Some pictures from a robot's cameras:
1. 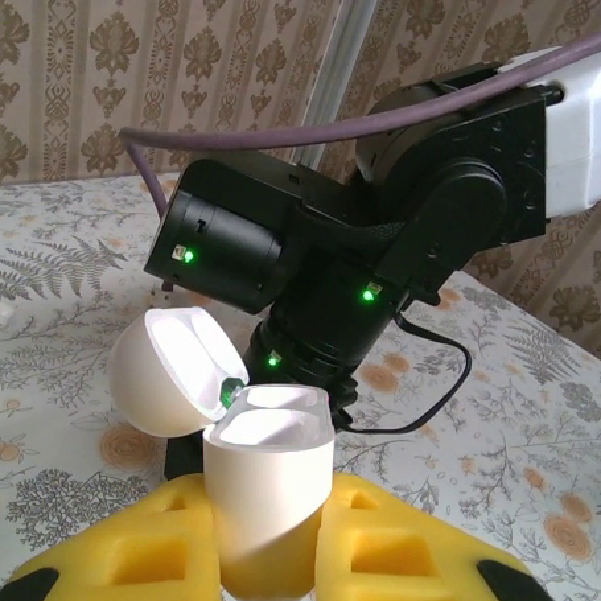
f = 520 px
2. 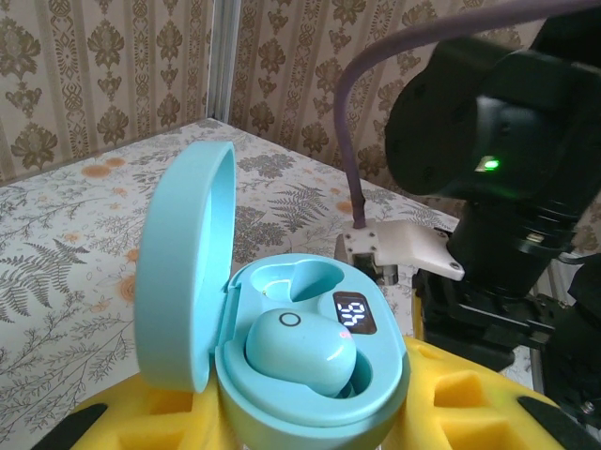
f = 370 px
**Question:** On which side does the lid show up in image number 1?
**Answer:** left

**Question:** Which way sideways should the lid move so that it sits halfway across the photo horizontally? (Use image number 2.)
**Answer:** right

